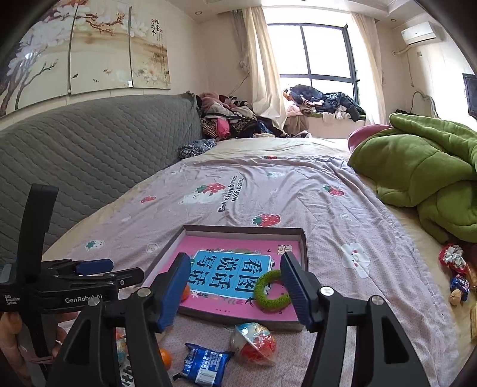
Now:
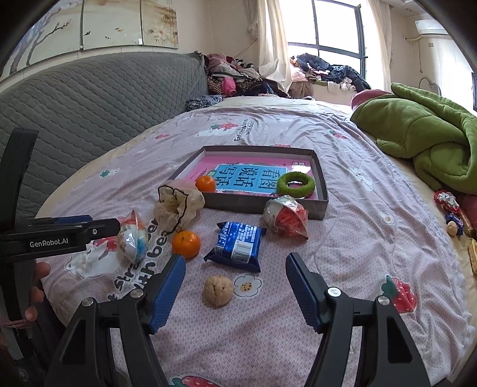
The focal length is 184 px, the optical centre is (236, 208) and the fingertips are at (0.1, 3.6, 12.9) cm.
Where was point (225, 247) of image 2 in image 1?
[190, 374]
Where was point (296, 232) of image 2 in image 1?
[260, 364]
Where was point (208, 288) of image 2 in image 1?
out of view
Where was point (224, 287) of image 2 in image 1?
out of view
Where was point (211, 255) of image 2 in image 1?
[179, 376]
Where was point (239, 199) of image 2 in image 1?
[209, 315]
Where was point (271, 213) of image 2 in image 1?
[236, 344]
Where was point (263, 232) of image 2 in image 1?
[231, 356]
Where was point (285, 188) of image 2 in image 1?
[261, 299]
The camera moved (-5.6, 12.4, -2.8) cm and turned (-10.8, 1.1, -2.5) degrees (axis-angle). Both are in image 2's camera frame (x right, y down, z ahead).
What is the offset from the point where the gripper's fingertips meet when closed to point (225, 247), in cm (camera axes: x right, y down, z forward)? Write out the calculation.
In image 1: (190, 374)
Lens distortion: too large to triangulate
Estimated depth ≈ 20.8 cm
Right of the camera = (x - centre x) · depth / focal length = (225 - 236) · 20.8 / 184 = -1.2 cm
Down from the camera = (y - centre y) · depth / focal length = (247 - 208) · 20.8 / 184 = 4.4 cm
Offset = (right, down, depth) - fingertips = (-1.2, 4.4, 20.8) - (0.1, 3.6, 12.9) = (-1.3, 0.8, 7.9) cm
Is that point where the fingertips would close? no
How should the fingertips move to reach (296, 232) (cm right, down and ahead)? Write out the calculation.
In image 1: (260, 364)
Lens distortion: too large to triangulate
Estimated depth ≈ 21.9 cm
Right of the camera ≈ 7.4 cm
Down from the camera ≈ 3.0 cm
Offset = (right, down, depth) - fingertips = (7.4, 3.0, 21.9) - (0.1, 3.6, 12.9) = (7.3, -0.6, 9.0) cm
Is that point where the fingertips would close? no
